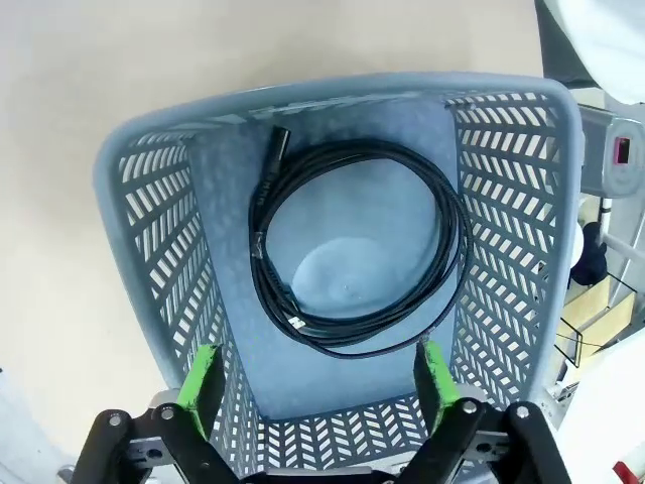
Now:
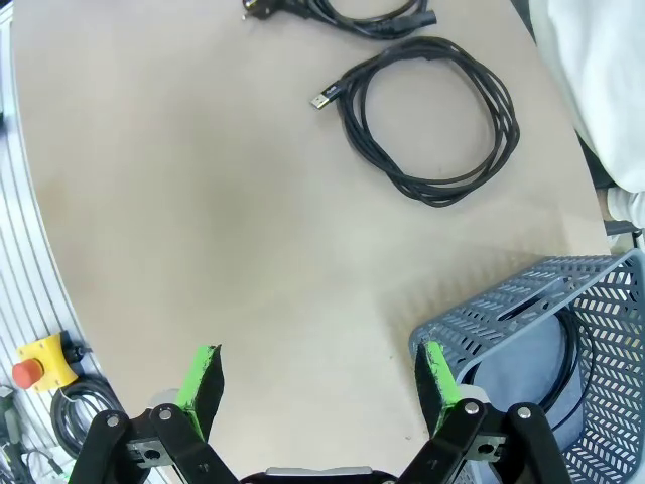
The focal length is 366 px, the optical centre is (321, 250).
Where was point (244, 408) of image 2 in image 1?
[10, 197]
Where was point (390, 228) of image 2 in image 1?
out of view
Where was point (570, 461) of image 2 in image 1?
hidden
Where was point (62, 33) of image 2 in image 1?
out of view
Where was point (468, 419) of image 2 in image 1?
on the gripper
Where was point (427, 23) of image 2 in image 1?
out of view
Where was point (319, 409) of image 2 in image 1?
[76, 215]
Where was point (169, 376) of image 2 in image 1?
out of view
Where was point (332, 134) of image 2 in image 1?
out of view
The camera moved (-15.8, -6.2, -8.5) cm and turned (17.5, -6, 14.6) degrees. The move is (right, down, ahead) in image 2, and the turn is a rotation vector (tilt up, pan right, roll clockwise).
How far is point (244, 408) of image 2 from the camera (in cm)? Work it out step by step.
In image 1: (10, 197)
Lens distortion: too large to triangulate
Estimated depth ~ 33.1 cm
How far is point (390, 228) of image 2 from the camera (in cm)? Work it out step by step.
In image 1: out of view, so can't triangulate
Estimated depth ~ 33.6 cm
